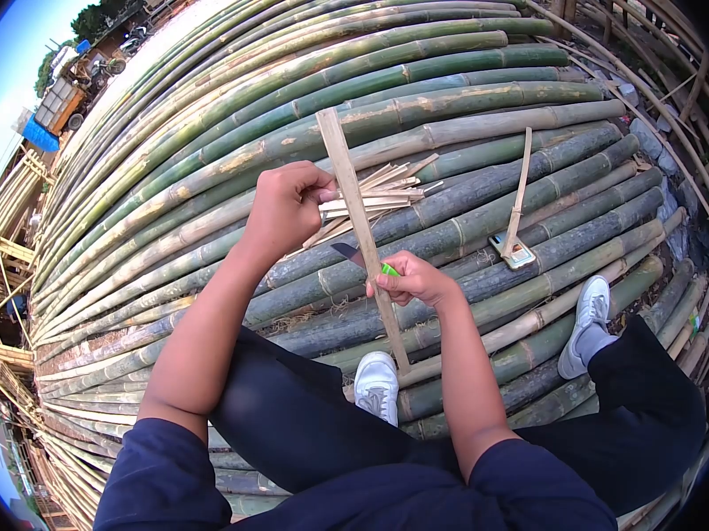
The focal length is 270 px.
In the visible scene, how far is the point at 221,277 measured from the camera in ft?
0.873

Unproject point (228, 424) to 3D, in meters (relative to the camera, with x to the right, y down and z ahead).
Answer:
(-0.180, 0.234, 0.316)

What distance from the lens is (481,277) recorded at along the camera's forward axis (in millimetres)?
600

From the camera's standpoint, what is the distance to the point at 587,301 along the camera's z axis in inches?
19.58

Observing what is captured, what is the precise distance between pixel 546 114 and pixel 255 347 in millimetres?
1057

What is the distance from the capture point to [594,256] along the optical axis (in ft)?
1.713

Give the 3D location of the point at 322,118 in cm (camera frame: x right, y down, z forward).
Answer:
(-3.3, -15.6, 25.7)

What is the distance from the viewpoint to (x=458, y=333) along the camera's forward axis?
1.228 feet

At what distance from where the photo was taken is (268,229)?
0.266m

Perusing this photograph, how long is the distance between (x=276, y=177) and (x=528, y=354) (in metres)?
0.678

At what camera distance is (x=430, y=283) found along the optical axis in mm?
368

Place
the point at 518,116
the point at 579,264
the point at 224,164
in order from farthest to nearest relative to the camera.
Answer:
the point at 224,164, the point at 518,116, the point at 579,264

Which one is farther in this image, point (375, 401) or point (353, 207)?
point (375, 401)

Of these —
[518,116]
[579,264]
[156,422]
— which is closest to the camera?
[156,422]

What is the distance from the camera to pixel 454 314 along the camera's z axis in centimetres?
38.0

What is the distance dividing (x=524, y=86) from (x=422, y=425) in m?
1.096

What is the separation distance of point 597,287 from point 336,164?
2.345ft

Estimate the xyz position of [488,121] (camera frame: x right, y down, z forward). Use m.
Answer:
(0.433, -0.453, 0.701)

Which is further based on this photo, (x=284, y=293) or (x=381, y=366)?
(x=284, y=293)

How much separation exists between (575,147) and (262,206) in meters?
0.926

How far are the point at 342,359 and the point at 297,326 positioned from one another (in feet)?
0.615

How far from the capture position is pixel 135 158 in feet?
3.698

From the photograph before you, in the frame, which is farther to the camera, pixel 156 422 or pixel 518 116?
pixel 518 116
